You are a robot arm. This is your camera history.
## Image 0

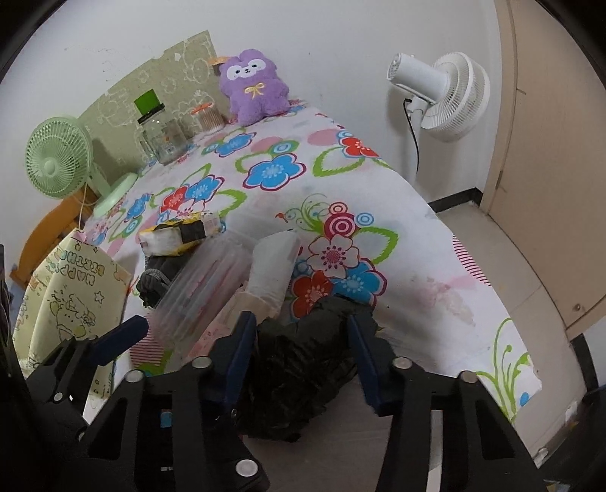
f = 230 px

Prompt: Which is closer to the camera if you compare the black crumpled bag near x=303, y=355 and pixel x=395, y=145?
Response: The black crumpled bag near x=303, y=355

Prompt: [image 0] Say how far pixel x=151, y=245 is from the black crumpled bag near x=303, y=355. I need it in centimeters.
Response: 15.8 cm

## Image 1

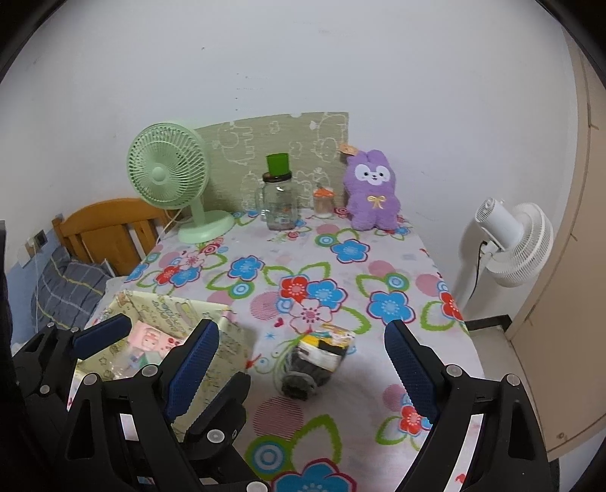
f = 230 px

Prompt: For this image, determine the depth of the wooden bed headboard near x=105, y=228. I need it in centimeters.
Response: 73.3 cm

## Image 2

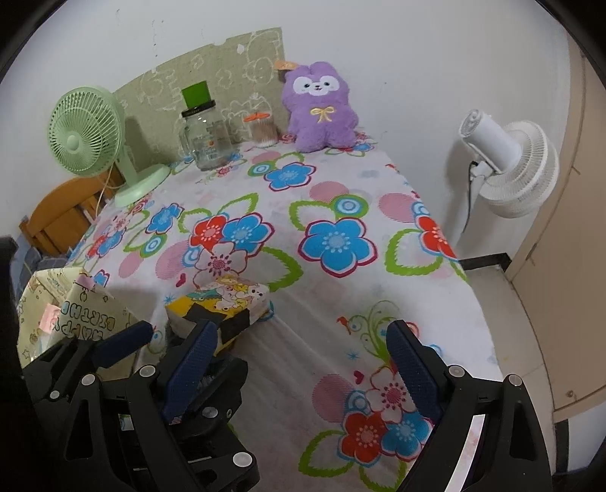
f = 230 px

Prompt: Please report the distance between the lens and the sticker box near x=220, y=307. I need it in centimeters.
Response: 15.9 cm

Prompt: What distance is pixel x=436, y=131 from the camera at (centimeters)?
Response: 49.5 cm

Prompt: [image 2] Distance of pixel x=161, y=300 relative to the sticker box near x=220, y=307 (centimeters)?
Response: 11.6 cm

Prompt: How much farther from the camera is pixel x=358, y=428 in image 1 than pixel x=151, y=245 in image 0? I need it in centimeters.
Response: 3.3 cm

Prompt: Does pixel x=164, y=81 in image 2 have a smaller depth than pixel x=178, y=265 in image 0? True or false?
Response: False

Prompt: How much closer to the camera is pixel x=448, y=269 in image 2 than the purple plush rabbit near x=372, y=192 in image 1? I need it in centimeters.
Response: 32.6 cm

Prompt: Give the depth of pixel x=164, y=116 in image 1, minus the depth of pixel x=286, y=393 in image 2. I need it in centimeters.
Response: 37.9 cm

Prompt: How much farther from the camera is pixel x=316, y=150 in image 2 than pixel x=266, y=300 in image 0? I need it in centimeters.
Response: 26.4 cm

